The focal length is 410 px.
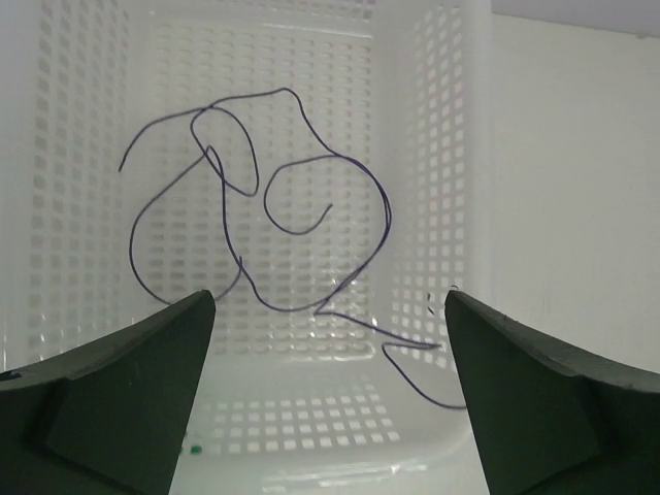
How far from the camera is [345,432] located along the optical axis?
0.809ft

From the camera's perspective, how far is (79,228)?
251 millimetres

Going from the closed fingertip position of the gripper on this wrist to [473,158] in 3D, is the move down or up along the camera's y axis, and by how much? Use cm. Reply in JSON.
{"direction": "up", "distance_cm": 7.8}

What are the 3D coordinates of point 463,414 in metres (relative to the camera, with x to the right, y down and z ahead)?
(0.089, 0.095, 0.241)

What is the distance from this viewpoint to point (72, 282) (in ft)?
0.803

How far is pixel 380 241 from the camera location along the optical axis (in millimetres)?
329

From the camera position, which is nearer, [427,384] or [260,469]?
[260,469]

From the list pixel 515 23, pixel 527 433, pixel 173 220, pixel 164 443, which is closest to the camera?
pixel 527 433

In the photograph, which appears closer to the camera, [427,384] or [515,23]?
[427,384]

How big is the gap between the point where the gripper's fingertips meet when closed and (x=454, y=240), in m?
0.141

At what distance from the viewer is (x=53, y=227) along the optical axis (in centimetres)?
22.8

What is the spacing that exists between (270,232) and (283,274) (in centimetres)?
3.5

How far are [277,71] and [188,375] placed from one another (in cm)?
27.4

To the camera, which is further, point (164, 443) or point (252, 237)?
point (252, 237)

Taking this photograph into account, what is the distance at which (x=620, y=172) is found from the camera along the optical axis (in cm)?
37.4

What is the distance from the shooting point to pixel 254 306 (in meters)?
0.315

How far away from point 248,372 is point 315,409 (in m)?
0.069

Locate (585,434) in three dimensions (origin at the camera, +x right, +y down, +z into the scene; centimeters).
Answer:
(4.6, 3.0, 6.6)

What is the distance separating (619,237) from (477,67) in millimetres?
248

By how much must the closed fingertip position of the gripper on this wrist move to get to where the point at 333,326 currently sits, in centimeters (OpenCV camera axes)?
(1.4, 3.8, 17.4)

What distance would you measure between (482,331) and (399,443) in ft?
0.507

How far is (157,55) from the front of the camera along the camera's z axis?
12.28 inches

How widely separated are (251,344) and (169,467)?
0.656 ft

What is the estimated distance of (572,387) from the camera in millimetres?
69

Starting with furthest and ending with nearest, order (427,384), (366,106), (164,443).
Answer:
(366,106)
(427,384)
(164,443)

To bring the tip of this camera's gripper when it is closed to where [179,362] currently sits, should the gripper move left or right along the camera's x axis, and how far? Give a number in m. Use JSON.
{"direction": "left", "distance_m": 0.039}

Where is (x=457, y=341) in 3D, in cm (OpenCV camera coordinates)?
(4.8, 2.9, 13.6)
